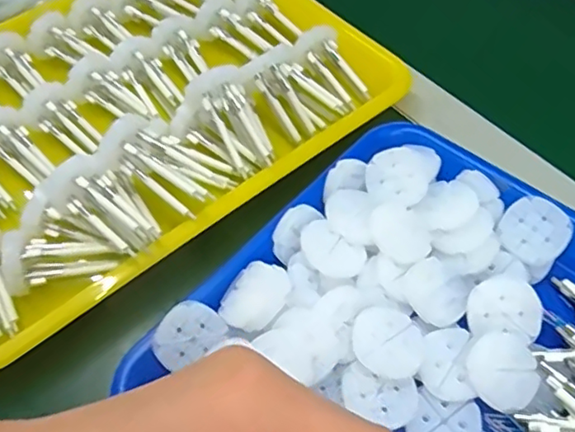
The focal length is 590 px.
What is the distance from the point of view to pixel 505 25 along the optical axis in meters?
0.657

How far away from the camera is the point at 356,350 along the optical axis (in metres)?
0.290

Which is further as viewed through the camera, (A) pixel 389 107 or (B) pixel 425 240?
(A) pixel 389 107

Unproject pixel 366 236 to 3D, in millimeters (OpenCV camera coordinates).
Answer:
(43, 11, 319)

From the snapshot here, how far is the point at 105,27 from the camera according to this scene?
1.515 feet

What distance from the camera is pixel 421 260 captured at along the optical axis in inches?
12.35

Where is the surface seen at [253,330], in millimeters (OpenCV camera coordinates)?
(-16, 56, 289)

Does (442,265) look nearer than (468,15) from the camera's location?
Yes

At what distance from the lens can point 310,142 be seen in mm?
369

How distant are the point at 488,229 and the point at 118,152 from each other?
21.2cm

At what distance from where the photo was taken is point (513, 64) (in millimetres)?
640

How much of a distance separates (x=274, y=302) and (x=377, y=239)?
68 mm

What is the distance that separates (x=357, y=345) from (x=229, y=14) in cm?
27.5

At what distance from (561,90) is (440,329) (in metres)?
0.457

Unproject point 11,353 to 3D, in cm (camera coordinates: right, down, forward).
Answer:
(-13.9, 6.9, 29.7)

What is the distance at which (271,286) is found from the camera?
29.5cm

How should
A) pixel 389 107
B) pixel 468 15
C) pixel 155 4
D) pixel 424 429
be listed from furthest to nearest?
pixel 468 15
pixel 155 4
pixel 389 107
pixel 424 429

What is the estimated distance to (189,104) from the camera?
0.368 metres

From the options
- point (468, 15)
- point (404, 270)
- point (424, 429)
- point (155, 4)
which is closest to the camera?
point (424, 429)

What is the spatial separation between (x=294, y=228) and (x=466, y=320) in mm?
101

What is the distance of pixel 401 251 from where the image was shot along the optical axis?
0.316m

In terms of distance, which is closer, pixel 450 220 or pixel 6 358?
pixel 6 358

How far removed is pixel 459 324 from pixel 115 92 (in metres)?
0.277
